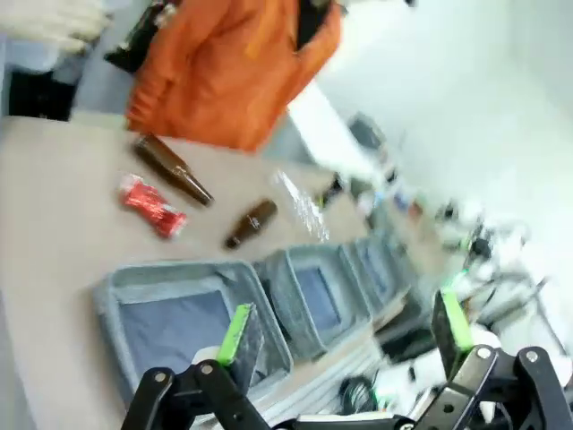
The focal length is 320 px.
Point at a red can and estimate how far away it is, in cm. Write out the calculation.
Pixel: (153, 205)
Opposite edges: (141, 216), (160, 193)
Size in the image = sqrt((160 - 141)^2 + (216 - 193)^2) = 30 px
True size ≈ 5.1 cm
Distance from the camera = focal length * true size / size in the image = 320 * 5.1 / 30 = 54.4 cm
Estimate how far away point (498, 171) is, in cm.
272.6
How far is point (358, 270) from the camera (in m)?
0.887
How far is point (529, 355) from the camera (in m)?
0.076
